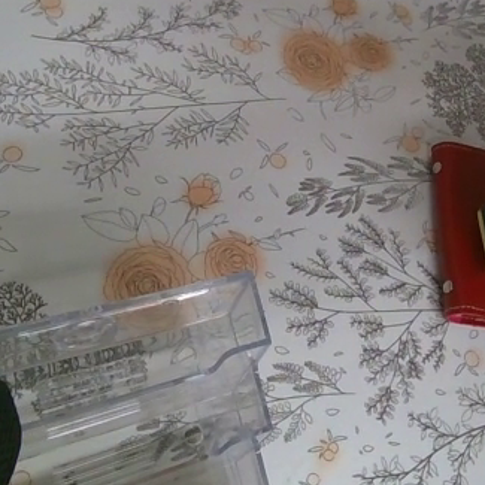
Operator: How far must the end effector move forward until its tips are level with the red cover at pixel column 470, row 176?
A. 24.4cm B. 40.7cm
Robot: A
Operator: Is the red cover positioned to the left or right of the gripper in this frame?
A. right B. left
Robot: A
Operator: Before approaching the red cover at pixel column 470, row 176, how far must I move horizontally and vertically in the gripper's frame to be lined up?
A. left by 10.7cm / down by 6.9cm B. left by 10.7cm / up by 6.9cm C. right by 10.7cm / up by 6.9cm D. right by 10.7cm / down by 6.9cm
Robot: D
